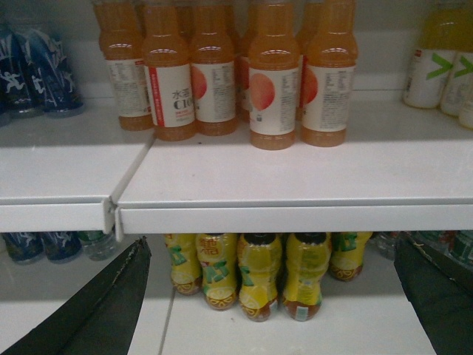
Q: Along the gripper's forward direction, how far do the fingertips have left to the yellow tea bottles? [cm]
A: 23.5 centimeters
